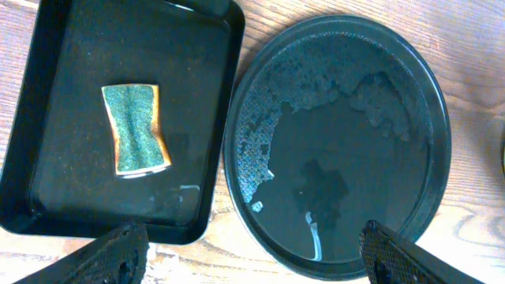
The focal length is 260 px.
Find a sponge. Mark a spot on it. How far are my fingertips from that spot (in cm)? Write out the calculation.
Where the fingertips would meet: at (251, 233), depth ≈ 9.5 cm
Sponge: at (132, 99), depth ≈ 26.0 cm
Ahead = object depth - fingertip depth = 26.0 - 9.5 = 16.5 cm
Right of the fingertips ≈ -12.3 cm
Down from the fingertips ≈ -7.8 cm
Straight-line distance = √(ahead² + right² + down²) = √(16.5² + (-12.3)² + (-7.8)²) = 22.0 cm
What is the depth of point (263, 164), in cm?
32.8
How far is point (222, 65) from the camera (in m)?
0.31
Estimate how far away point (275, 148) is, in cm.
33.3
